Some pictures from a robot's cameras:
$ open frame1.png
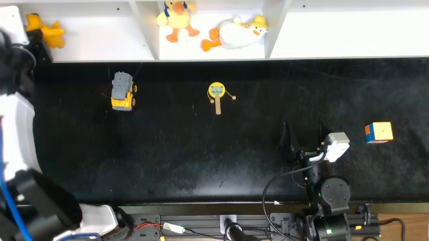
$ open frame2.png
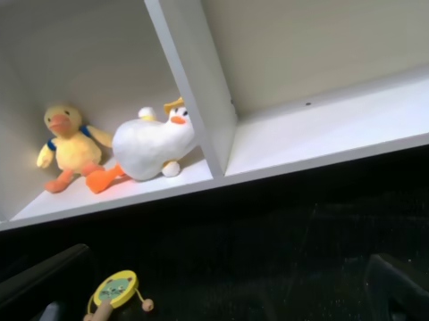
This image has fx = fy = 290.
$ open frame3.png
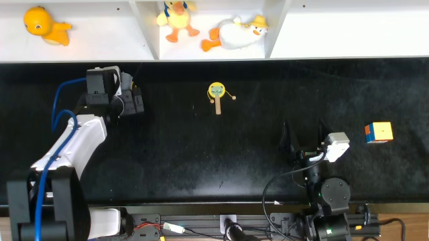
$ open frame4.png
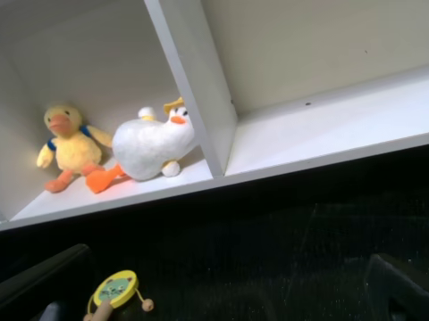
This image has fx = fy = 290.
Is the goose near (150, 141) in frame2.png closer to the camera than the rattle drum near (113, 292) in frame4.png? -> No
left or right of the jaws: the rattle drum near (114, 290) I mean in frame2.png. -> Left
